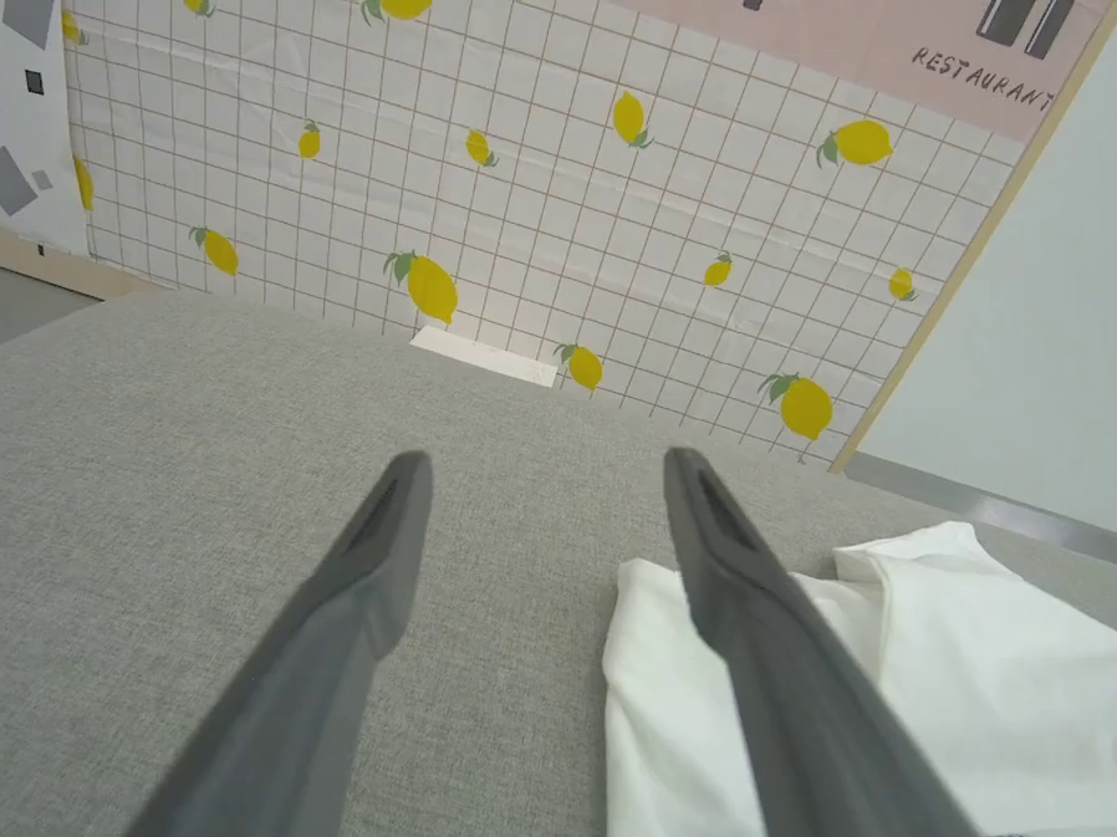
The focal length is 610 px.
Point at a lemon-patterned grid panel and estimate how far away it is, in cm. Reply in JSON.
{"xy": [501, 187], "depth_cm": 83.0}
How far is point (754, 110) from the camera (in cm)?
73.7
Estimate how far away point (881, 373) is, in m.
0.87
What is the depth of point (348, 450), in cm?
30.6
